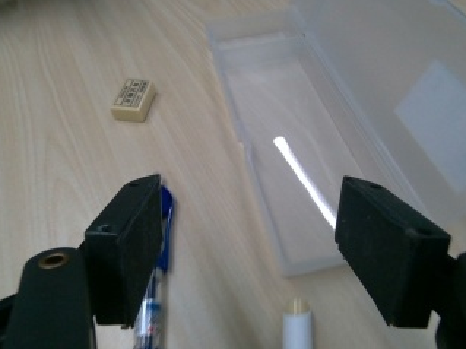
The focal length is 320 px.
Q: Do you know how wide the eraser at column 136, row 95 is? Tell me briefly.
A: I'd estimate 2.3 cm.
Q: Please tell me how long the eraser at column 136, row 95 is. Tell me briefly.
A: Roughly 3.3 cm.
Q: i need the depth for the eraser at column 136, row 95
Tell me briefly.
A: Approximately 22.7 cm.
